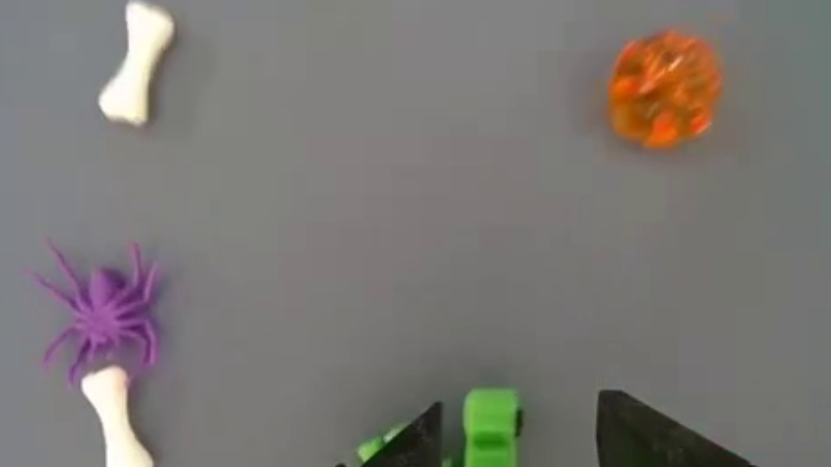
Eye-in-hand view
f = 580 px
How much jaw opening does the orange pumpkin require?
=> 2.4 cm
Tell me how far into the scene the purple spider sits, measured from the camera.
=> 12.6 cm
